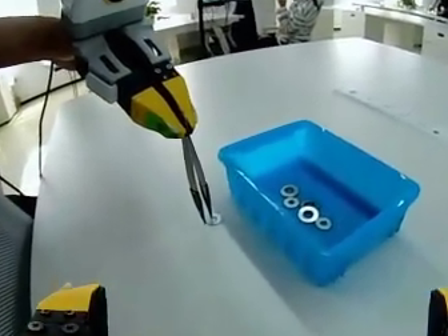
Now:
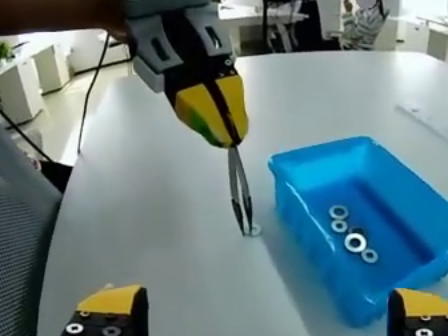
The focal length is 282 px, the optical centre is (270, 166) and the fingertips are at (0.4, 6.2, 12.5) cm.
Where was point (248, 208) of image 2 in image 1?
[207, 196]
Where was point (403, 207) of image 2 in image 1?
[347, 177]
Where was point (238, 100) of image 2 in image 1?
[184, 97]
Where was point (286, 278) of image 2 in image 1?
[250, 256]
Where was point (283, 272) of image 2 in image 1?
[247, 251]
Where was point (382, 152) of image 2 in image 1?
[322, 132]
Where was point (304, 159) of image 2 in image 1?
[251, 148]
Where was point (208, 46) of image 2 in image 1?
[150, 55]
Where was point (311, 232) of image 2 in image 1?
[266, 211]
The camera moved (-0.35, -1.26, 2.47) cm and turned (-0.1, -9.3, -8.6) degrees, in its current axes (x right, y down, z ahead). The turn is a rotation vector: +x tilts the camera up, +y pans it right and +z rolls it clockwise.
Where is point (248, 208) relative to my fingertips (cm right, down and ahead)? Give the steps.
Match in image 1: (207, 196)
Lens distortion: small
Without the rotation = (207, 196) rotated by (0.1, 9.3, 8.6) degrees = (250, 189)
Shift in y = 189 - 208 = -19 px
Pixels from centre = 189 - 166 = 23 px
Depth = (focal length * move down - pixels from centre * move ahead) / shift = (282 * (-1.26) - 23 * 2.47) / (-19) = (-355.32 - 56.81) / (-19) = -412.13 / (-19) = 21.7 cm
Right of the camera = (x - centre x) * depth / focal length = (248 - 270) * 21.7 / 282 = -1.7 cm
Down from the camera = (y - centre y) * depth / focal length = (208 - 166) * 21.7 / 282 = 3.2 cm
From the fingertips = (right, down, depth) - fingertips = (-1.7, 3.2, 21.7) - (0.4, 6.2, 12.5) = (-2.1, -3.0, 9.2) cm
Between the fingers? no
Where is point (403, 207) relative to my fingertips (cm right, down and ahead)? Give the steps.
Match in image 1: (347, 177)
Lens distortion: too large to triangulate
Estimated depth: about 25.5 cm
Right of the camera: about 13.1 cm
Down from the camera: about 4.1 cm
From the fingertips = (right, down, depth) - fingertips = (13.1, 4.1, 25.5) - (0.4, 6.2, 12.5) = (12.7, -2.1, 13.0) cm
Between the fingers? no
